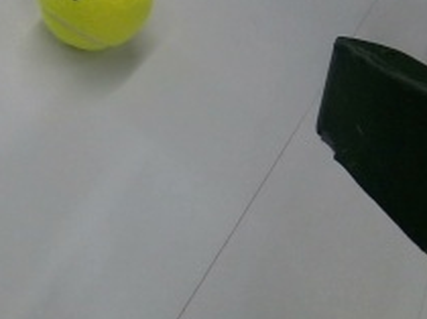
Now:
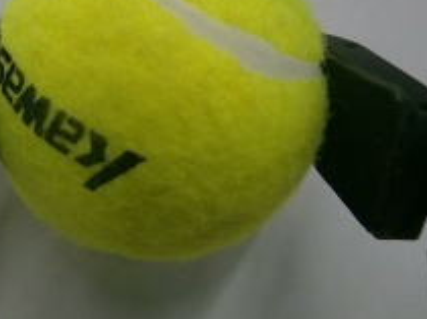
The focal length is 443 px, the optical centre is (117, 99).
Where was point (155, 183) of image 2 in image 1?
[94, 5]
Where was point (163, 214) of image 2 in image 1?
[97, 16]
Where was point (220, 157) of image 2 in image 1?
out of view
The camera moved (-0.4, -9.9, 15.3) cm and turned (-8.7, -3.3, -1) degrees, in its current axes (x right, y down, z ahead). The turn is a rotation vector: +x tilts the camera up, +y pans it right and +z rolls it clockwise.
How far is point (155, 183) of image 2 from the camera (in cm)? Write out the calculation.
In image 1: (94, 5)
Lens distortion: small
Without the rotation = (94, 5) rotated by (8.7, 3.3, 1) degrees = (121, -68)
Parallax in y = -68 - 183 = -251 px
Pixels from centre = -68 - 99 = -167 px
Depth = (focal length * move down - pixels from centre * move ahead) / parallax = (443 * (-9.9) - (-167) * 15.3) / (-251) = (-4385.7 - (-2555.1)) / (-251) = -1830.6 / (-251) = 7.3 cm
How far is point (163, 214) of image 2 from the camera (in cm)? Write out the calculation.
In image 1: (97, 16)
Lens distortion: small
Without the rotation = (97, 16) rotated by (8.7, 3.3, 1) degrees = (124, -56)
Parallax in y = -56 - 214 = -270 px
Pixels from centre = -56 - 99 = -155 px
Depth = (focal length * move down - pixels from centre * move ahead) / parallax = (443 * (-9.9) - (-155) * 15.3) / (-270) = (-4385.7 - (-2371.5)) / (-270) = -2014.2 / (-270) = 7.5 cm
